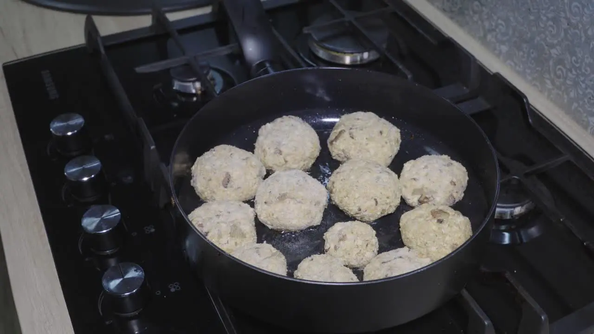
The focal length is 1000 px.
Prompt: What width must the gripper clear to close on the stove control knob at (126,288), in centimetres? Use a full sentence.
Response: The physical width of the stove control knob at (126,288) comes out to 4.2 centimetres.

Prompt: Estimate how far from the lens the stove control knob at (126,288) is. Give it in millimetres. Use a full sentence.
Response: The depth of the stove control knob at (126,288) is 800 millimetres.

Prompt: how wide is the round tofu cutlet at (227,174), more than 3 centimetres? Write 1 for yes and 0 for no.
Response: 1

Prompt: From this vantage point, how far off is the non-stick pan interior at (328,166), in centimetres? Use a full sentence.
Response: The estimated depth of the non-stick pan interior at (328,166) from the camera is 94.3 centimetres.

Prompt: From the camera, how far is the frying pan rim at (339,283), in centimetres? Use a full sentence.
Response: The frying pan rim at (339,283) sits 73.3 centimetres from the camera.

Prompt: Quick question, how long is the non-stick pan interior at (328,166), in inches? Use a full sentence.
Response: In real life, the non-stick pan interior at (328,166) is about 10.8 inches long.

